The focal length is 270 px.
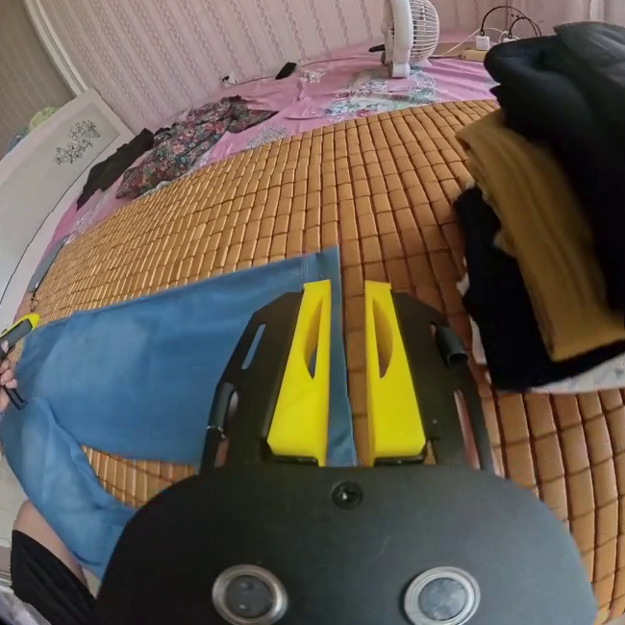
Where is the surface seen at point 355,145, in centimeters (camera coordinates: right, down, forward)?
(7.1, -29.5, 41.6)

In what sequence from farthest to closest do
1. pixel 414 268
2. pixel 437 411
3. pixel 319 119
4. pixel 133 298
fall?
pixel 319 119 → pixel 133 298 → pixel 414 268 → pixel 437 411

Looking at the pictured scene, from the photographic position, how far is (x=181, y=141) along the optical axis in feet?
2.072

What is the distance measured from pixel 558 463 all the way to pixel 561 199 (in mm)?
195

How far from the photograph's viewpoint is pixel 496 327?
0.151 m

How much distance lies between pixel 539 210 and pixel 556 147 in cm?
4.5

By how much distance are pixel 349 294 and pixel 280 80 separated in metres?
1.155

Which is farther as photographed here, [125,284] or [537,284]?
[125,284]

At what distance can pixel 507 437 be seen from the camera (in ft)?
0.537

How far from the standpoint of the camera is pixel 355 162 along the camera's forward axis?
389 mm

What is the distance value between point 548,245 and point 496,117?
149 mm

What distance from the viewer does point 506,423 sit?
6.63 inches

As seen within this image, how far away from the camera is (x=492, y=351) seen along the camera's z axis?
150 mm

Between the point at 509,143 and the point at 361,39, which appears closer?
the point at 509,143

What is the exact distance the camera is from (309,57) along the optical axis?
104.2cm

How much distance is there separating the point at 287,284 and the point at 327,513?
10.60 inches

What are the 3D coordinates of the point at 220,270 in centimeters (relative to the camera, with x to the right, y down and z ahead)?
(-13.1, -5.7, 36.9)

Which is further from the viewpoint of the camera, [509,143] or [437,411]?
[509,143]

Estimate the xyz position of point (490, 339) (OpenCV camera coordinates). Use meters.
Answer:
(0.117, 0.021, 0.153)

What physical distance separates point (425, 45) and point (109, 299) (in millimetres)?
1009

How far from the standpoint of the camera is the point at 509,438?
0.534 feet

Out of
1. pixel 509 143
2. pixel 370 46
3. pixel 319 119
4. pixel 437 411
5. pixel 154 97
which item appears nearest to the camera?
pixel 437 411

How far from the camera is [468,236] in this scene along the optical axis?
0.215 meters
